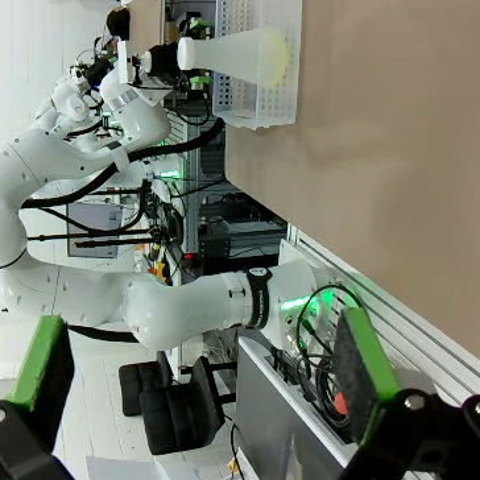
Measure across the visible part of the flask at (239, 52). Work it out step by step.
True span ≈ 17.7 cm
Edge pixels: (180, 43), (289, 61)
Span in the image = √((289 − 180)² + (61 − 43)²) = 110 px
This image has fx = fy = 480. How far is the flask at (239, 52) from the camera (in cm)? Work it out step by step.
Depth = focal length × true span / span in the image = 480 × 17.7 / 110 = 77.2 cm
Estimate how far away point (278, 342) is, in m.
0.965
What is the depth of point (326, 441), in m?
0.814
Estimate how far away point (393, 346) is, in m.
0.725
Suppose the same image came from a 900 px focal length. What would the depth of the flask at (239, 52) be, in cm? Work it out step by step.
Depth = focal length × true span / span in the image = 900 × 17.7 / 110 = 144.8 cm
